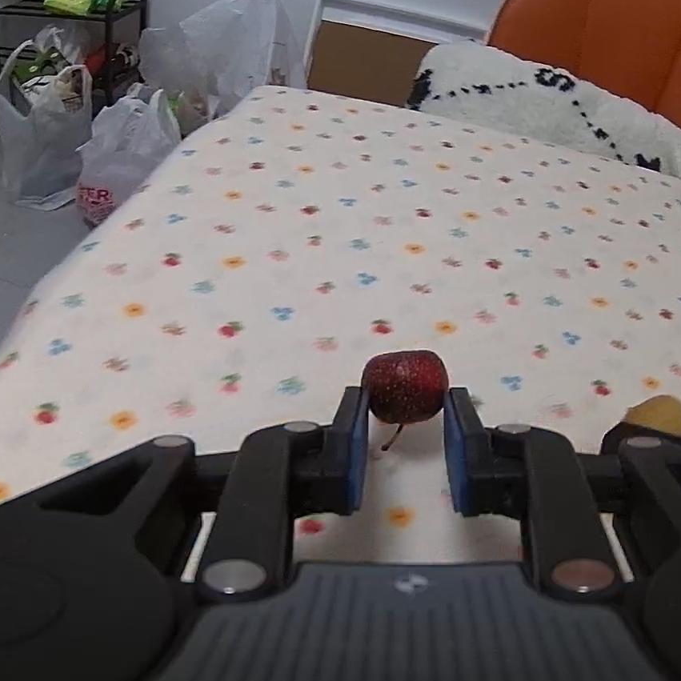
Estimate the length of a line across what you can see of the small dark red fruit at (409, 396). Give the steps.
Physical size ≈ 2.0 cm
Edges: (395, 352), (418, 422)
Apparent size = √((418 − 395)² + (422 − 352)²) = 74 px
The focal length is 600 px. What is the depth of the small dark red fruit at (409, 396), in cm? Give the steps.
Distance from the camera = focal length × physical size / apparent size = 600 × 2.0 / 74 = 16.2 cm
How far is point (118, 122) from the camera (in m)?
1.165
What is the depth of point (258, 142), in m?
0.314
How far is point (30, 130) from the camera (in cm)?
120.3
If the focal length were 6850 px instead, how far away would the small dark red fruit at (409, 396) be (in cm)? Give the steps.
Distance from the camera = focal length × physical size / apparent size = 6850 × 2.0 / 74 = 185.1 cm
